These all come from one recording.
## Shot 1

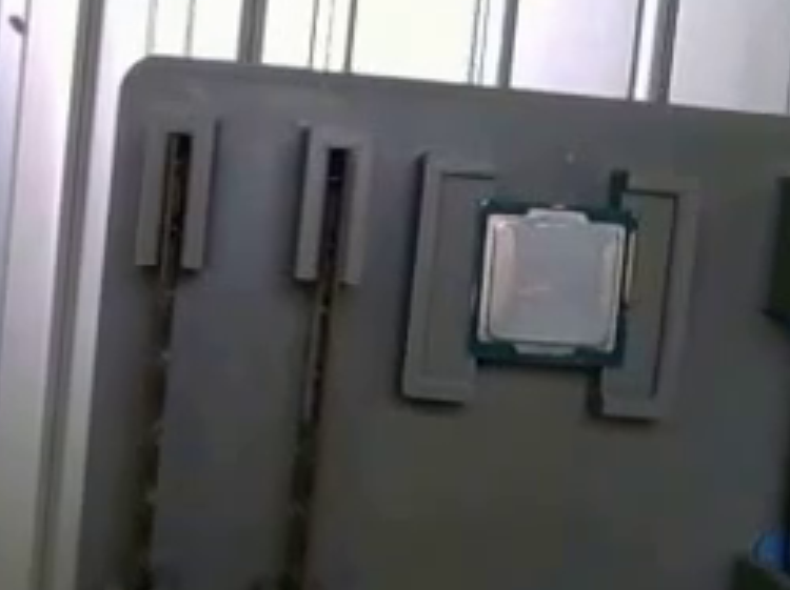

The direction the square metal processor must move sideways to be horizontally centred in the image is left.
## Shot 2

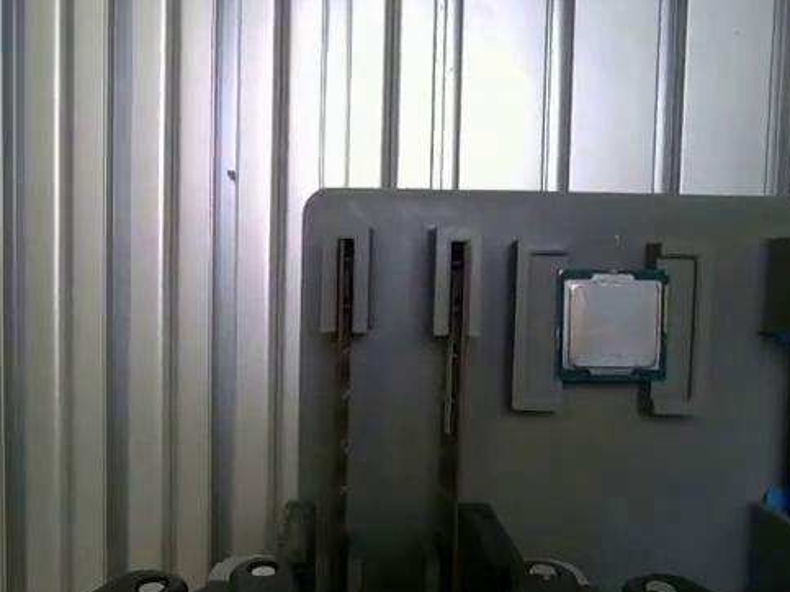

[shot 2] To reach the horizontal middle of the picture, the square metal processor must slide left.
